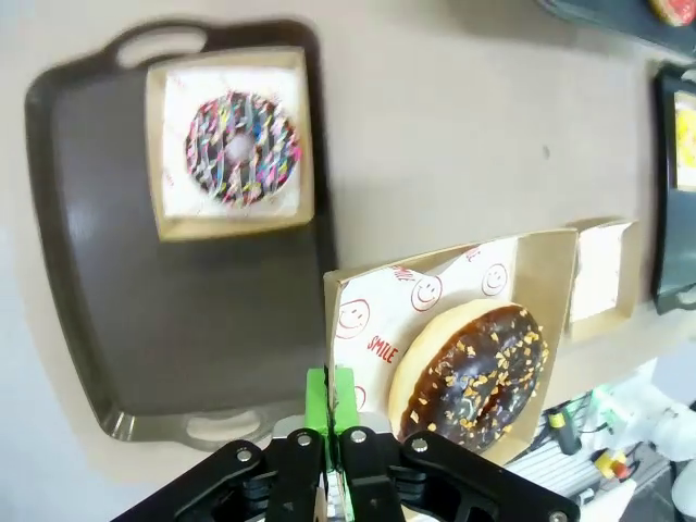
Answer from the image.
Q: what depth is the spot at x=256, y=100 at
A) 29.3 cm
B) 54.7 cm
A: A)
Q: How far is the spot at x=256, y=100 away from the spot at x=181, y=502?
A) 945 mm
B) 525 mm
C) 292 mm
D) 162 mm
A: C)
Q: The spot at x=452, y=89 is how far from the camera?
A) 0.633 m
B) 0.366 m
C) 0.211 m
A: B)
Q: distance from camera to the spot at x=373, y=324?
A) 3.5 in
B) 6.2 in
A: B)
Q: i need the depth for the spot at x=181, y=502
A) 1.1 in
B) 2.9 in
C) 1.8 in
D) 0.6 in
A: B)
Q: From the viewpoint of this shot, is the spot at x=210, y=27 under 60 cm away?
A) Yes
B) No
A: A)
